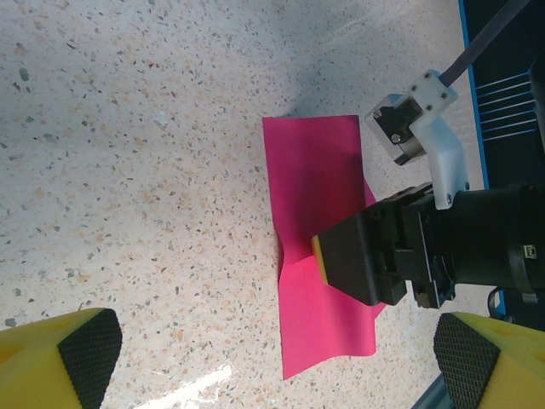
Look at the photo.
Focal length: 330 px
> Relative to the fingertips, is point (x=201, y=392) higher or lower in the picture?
Lower
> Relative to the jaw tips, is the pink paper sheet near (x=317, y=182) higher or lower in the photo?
Higher
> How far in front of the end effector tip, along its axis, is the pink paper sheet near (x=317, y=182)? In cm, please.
~18.3 centimetres
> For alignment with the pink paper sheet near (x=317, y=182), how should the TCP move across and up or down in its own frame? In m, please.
Right 0.032 metres, down 0.035 metres
